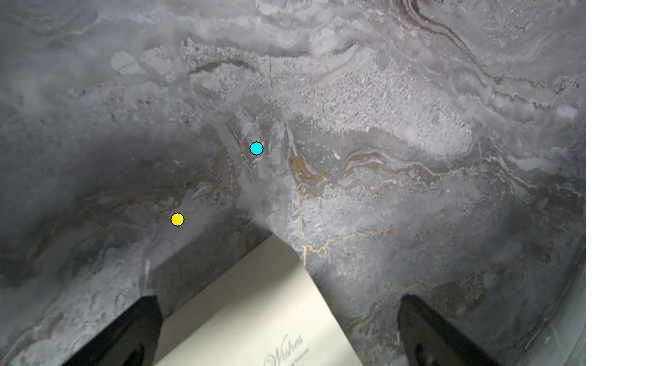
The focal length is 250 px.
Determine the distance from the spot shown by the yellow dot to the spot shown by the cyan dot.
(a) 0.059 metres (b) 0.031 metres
a
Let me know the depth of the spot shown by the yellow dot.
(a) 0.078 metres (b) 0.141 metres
b
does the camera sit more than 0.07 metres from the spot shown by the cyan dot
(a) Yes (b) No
a
